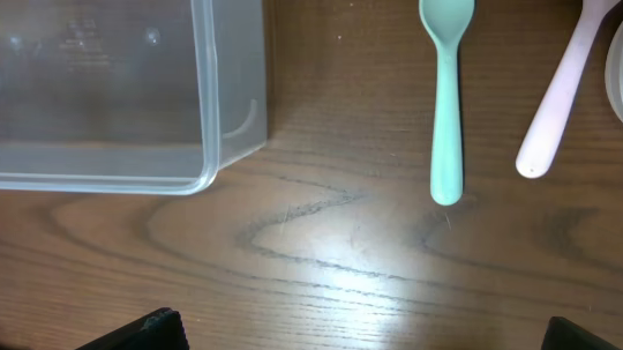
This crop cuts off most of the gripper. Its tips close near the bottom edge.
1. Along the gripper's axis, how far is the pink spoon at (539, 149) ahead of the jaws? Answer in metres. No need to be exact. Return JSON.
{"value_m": 0.16}
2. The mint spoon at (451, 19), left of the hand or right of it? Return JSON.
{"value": "right"}
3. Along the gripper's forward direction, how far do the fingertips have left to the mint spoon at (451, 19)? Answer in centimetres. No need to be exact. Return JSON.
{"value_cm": 18}
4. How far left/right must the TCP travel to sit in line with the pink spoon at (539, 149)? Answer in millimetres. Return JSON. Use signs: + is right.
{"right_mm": 117}
